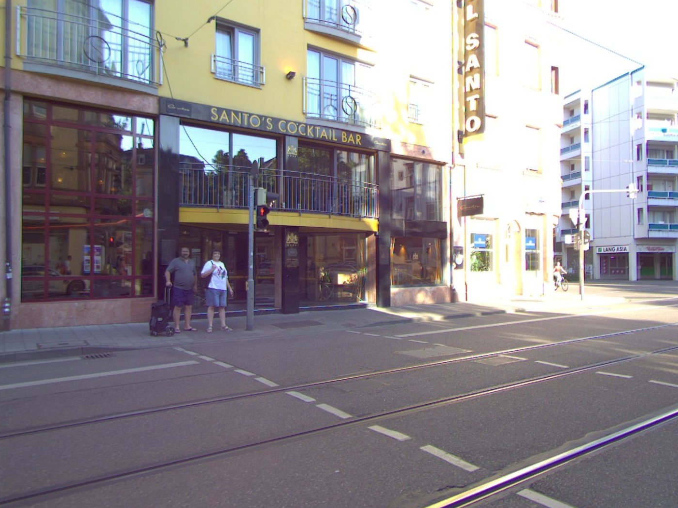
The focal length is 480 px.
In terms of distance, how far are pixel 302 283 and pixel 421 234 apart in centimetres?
489

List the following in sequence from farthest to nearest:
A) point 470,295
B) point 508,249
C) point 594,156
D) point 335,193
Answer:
1. point 594,156
2. point 508,249
3. point 470,295
4. point 335,193

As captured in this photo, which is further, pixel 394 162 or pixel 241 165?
pixel 394 162

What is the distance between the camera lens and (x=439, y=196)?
1778cm

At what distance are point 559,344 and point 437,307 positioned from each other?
619cm

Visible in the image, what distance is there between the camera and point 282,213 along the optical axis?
42.1 feet

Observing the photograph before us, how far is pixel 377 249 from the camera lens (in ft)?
51.1

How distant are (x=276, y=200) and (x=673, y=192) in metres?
44.7

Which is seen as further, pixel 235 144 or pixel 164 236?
pixel 235 144

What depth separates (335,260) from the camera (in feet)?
52.0

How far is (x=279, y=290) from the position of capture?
13.4 m

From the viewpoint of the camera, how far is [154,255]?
1137 centimetres

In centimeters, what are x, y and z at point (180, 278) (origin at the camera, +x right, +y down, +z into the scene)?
(-348, 52, 1022)

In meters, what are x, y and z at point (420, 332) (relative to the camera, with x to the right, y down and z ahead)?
(1.76, 1.62, 10.40)

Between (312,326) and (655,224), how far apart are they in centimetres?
4337

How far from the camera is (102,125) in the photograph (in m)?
10.8

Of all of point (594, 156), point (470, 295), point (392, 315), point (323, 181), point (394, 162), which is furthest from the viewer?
point (594, 156)

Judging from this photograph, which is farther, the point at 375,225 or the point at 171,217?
the point at 375,225

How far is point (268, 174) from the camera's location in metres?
13.3

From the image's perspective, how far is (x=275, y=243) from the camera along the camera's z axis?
13.6 meters

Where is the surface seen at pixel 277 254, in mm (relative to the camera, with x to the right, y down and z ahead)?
(-1759, -7, 13463)

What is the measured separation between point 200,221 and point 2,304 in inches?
194

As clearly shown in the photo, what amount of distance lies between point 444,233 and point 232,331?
32.1 feet
